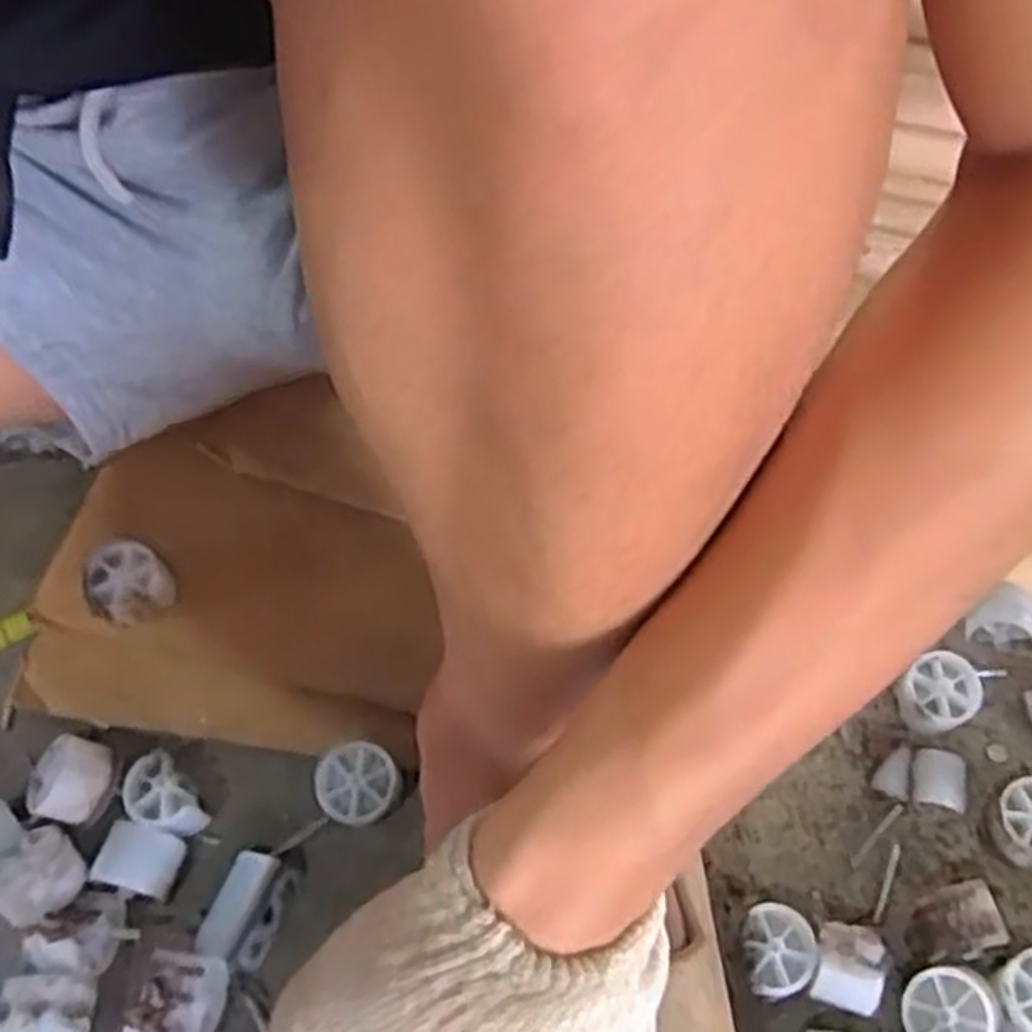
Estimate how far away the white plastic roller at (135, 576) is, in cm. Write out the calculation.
Opposite edges: (82, 581), (176, 582)
Real size ≈ 4.4 cm
Size in pixels = √((176 - 82)² + (582 - 581)²) = 94 px
Focal length ≈ 1050 px
Depth = focal length · real size / size in pixels = 1050 · 4.4 / 94 = 49.1 cm
